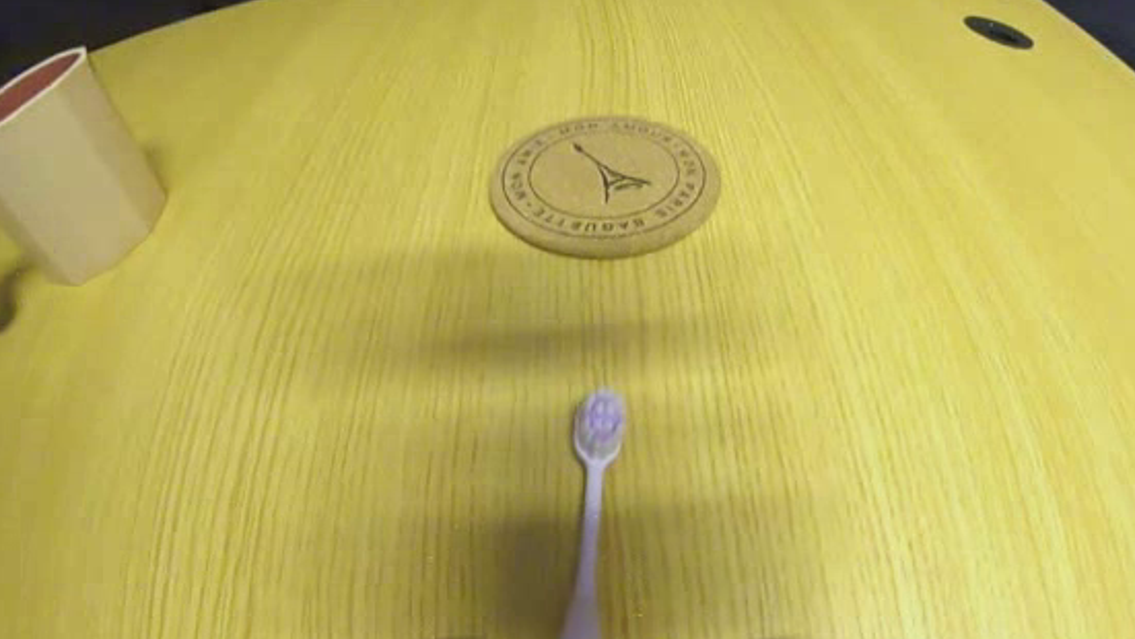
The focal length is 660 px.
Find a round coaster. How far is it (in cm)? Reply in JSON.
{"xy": [600, 190], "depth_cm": 24.1}
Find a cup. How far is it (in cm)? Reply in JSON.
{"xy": [95, 211], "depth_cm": 20.6}
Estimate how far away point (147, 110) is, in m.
0.31
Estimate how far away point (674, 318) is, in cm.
20.8
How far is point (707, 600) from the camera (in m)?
0.16
